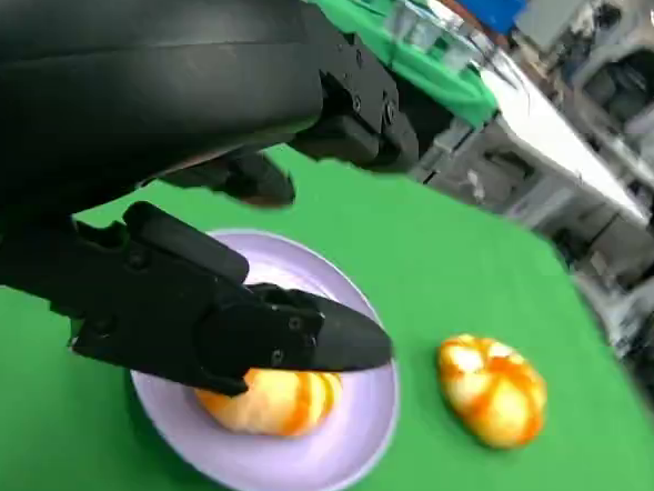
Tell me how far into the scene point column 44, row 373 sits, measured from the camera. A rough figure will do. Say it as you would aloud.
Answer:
Two hundred thirty-seven millimetres.
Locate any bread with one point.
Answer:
column 271, row 402
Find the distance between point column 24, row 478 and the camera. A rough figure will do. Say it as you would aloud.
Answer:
Two hundred four millimetres.
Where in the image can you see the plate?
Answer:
column 354, row 456
